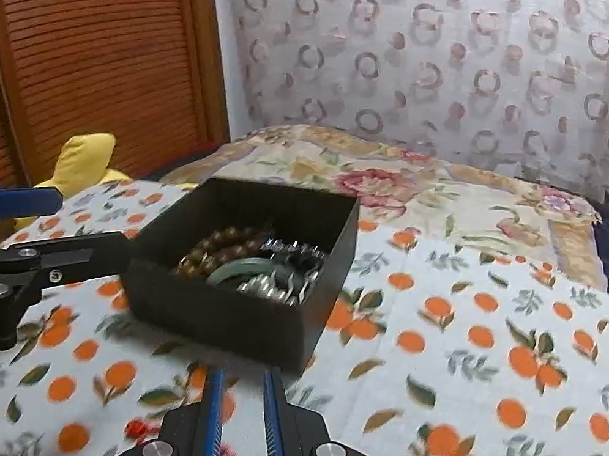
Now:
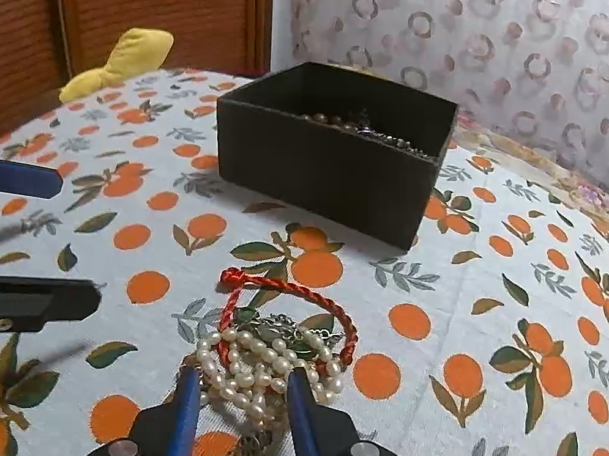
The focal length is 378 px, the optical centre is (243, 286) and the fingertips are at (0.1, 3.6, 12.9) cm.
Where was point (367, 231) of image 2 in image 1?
[264, 360]
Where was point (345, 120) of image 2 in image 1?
[253, 233]
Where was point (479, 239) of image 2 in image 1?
[385, 341]
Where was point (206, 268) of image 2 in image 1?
[118, 418]
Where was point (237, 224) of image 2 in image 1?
[145, 370]
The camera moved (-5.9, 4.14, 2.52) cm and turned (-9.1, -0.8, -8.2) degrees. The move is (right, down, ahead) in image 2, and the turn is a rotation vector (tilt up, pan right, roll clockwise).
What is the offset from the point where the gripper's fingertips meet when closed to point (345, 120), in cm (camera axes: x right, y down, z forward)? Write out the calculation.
Match in image 1: (253, 233)
Lens distortion: too large to triangulate
Depth ≈ 27.7 cm
Right of the camera ≈ 8.3 cm
Down from the camera ≈ -13.5 cm
Offset = (right, down, depth) − fingertips = (8.3, -13.5, 27.7) − (0.1, 3.6, 12.9) = (8.2, -17.1, 14.8) cm
Between the fingers? no
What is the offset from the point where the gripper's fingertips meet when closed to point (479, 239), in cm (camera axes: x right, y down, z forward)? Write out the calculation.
Match in image 1: (385, 341)
Lens distortion: too large to triangulate
Depth ≈ 20.3 cm
Right of the camera ≈ 14.9 cm
Down from the camera ≈ -3.0 cm
Offset = (right, down, depth) − fingertips = (14.9, -3.0, 20.3) − (0.1, 3.6, 12.9) = (14.8, -6.6, 7.4) cm
Between the fingers? no
